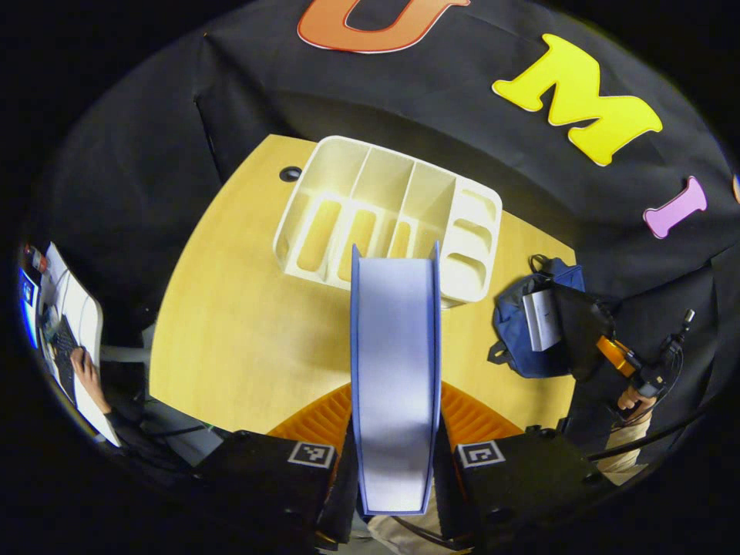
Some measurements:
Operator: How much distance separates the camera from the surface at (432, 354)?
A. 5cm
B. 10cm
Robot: B. 10cm
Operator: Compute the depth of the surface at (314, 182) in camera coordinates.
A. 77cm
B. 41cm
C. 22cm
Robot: B. 41cm
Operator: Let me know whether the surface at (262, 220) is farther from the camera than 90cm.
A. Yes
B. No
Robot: B. No
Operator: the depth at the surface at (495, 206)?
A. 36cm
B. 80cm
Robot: A. 36cm
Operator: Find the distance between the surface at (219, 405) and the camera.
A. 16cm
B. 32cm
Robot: B. 32cm
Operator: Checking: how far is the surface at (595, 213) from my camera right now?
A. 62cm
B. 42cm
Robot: B. 42cm
